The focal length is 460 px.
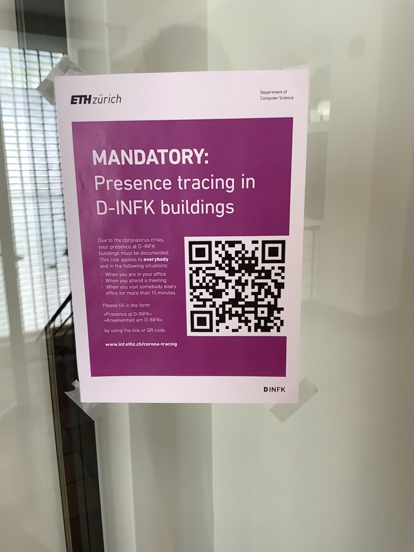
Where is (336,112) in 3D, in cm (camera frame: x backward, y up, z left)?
(-84, 29, -24)

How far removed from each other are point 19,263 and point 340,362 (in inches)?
29.6

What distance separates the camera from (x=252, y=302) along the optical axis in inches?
16.6

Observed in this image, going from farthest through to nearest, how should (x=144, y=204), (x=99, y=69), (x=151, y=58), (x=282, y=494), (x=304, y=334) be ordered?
1. (x=282, y=494)
2. (x=304, y=334)
3. (x=151, y=58)
4. (x=99, y=69)
5. (x=144, y=204)

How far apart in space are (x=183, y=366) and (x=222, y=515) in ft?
3.06

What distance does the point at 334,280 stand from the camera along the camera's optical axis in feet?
2.97

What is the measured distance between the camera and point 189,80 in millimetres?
390

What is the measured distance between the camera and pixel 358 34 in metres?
0.80

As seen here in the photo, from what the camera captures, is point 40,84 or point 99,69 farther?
point 99,69

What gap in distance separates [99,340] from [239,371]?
136 mm

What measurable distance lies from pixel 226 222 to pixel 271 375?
15 centimetres

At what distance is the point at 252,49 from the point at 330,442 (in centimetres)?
82

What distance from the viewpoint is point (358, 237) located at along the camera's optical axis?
0.86 metres

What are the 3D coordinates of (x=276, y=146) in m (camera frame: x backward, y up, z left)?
(-0.39, 0.10, -0.06)

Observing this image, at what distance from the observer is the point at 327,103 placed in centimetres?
85

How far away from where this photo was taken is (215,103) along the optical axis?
384 millimetres

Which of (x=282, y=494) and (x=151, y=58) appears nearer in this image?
(x=151, y=58)

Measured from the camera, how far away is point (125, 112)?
0.39m

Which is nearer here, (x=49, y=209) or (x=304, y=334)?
(x=49, y=209)

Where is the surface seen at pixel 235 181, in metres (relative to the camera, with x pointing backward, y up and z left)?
(-0.40, 0.08, -0.02)

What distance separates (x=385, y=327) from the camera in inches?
34.0

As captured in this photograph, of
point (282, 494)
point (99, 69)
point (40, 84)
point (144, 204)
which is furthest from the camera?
point (282, 494)

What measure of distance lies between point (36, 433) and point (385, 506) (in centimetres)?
83
